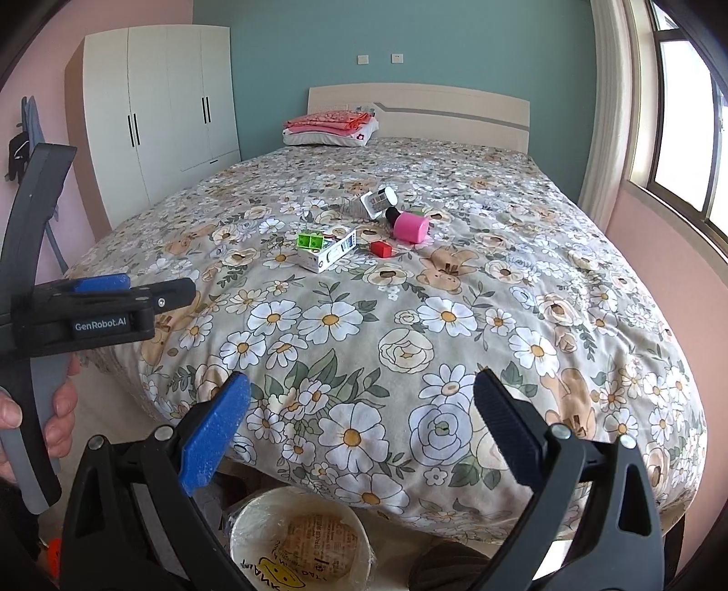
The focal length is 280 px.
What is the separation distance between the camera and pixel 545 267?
46.6cm

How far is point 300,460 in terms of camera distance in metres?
0.268

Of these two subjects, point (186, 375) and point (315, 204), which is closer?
point (186, 375)

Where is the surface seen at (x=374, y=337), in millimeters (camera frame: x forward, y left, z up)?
(330, -16, -46)

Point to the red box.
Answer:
(381, 248)

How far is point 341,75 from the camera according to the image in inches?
68.80

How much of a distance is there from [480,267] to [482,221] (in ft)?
0.804

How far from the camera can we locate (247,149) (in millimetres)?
2418

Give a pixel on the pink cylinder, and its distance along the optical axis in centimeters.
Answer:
(409, 225), 54.2 centimeters

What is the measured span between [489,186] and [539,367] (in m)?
0.851

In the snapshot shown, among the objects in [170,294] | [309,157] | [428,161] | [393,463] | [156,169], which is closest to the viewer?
[170,294]

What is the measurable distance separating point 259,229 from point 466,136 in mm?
1821

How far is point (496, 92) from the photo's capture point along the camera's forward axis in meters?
1.459

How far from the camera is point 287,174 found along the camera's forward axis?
3.639 ft

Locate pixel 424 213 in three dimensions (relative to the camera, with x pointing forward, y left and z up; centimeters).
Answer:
(66.1, -15.8, 21.0)

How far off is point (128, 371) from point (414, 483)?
47.6 cm

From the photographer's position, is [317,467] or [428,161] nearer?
[317,467]

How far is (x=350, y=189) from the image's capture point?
33.25 inches

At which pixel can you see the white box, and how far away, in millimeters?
(329, 249), 472 millimeters

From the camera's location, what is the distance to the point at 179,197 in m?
0.984
